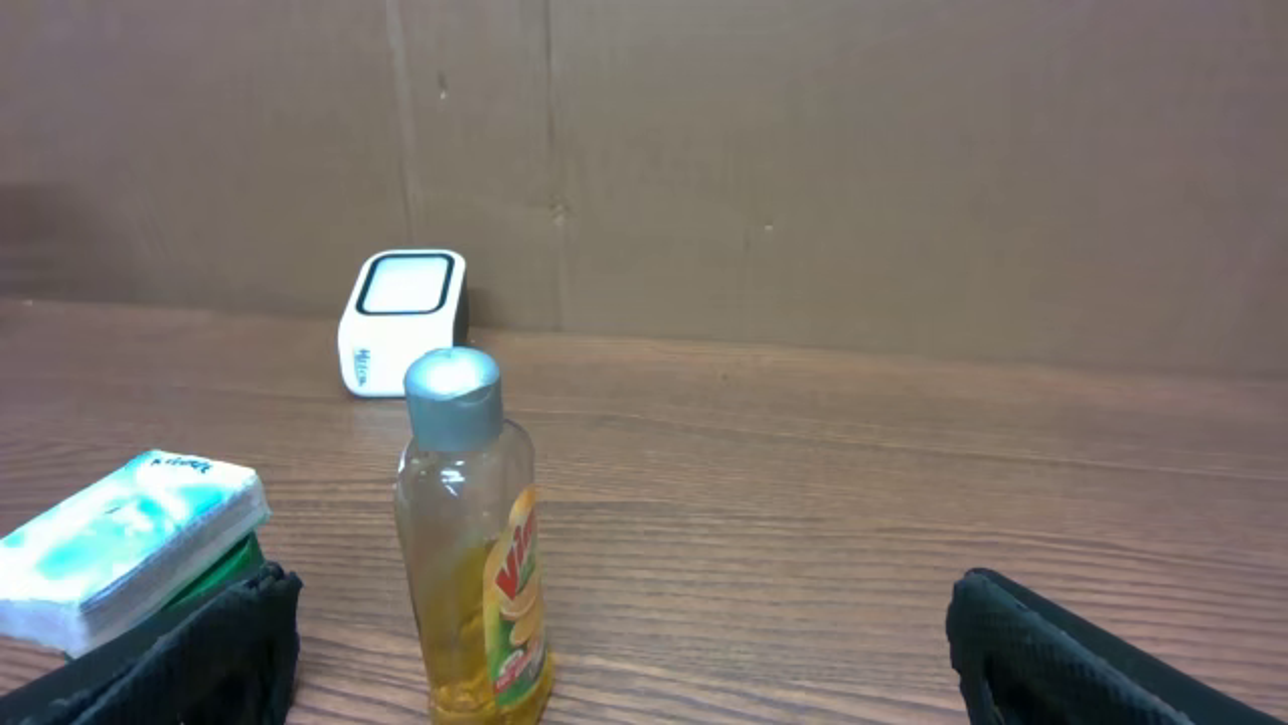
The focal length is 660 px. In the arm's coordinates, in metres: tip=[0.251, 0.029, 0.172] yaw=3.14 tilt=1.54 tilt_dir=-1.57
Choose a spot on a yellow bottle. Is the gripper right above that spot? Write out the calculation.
Yellow bottle: at (463, 494)
Spot straight below the gripper: below the picture
Error right in the picture ≈ -0.058 m
Error up in the picture ≈ 0.104 m
Picture right, in the arm's axes = (cos(yaw), sin(yaw)) = (cos(3.14), sin(3.14)) = (-1.000, 0.002)
Picture up, in the arm's axes = (-sin(yaw), cos(yaw)) = (-0.002, -1.000)
Move = error right × picture right + error up × picture up = -0.058 × (-1.000, 0.002) + 0.104 × (-0.002, -1.000) = (0.058, -0.104) m
New position = tip + move = (0.251, 0.029) + (0.058, -0.104) = (0.309, -0.075) m
Length of the move = √(0.058² + (-0.104)²) = 0.119 m
Lined up (within 0.02 m)? 0.119 ≥ 0.02, so no
